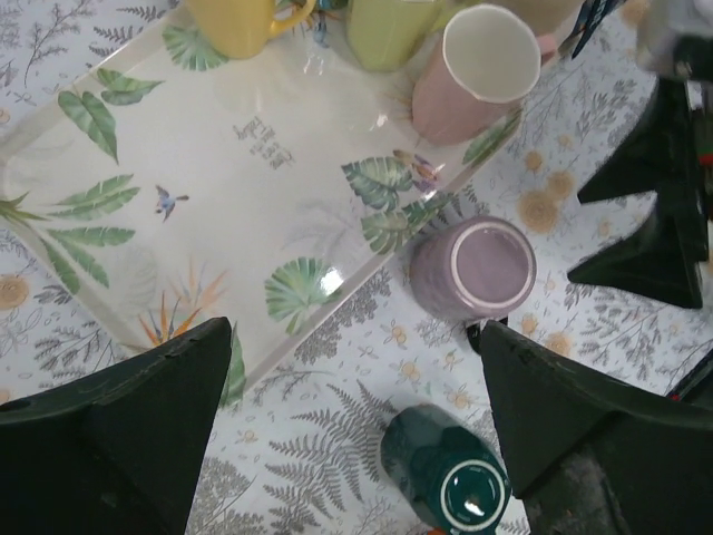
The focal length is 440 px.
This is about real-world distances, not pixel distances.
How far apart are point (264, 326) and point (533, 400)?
0.318 m

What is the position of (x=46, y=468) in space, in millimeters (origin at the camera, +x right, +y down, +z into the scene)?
(-44, 28, 61)

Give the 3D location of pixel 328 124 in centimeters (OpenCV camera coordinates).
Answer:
(-2.9, -14.3, 42.3)

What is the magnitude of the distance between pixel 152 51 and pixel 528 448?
0.457 metres

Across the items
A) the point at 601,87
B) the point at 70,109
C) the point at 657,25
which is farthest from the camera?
the point at 601,87

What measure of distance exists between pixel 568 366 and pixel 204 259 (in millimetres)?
348

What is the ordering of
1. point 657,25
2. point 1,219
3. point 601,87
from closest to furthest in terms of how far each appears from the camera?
point 657,25 → point 1,219 → point 601,87

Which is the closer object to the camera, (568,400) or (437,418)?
(568,400)

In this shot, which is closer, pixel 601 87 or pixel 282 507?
pixel 282 507

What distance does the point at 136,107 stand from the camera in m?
0.398

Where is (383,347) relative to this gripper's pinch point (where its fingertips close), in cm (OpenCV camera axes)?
(2.6, 5.2, 26.4)

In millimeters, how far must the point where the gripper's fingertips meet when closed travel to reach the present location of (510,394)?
55

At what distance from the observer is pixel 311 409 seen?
39.6cm

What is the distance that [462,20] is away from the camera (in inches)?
13.25

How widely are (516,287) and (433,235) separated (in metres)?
0.093

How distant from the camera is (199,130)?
0.403 m

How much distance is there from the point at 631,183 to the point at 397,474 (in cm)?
28.6

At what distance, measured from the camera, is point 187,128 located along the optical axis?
15.83 inches

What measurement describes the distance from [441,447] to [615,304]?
272mm

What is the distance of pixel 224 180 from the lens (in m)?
0.401

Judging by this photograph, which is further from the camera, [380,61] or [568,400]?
[380,61]

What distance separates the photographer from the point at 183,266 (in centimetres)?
38.8

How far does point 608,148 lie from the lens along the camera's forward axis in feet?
1.565

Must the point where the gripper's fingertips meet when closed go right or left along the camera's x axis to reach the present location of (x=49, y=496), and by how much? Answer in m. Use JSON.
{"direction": "left", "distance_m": 0.043}

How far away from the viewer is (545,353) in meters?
0.109

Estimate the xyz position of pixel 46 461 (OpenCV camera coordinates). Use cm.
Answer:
(-4.4, 2.7, 6.1)

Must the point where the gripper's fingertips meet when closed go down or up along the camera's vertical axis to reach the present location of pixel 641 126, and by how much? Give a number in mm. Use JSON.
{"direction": "up", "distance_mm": 114}
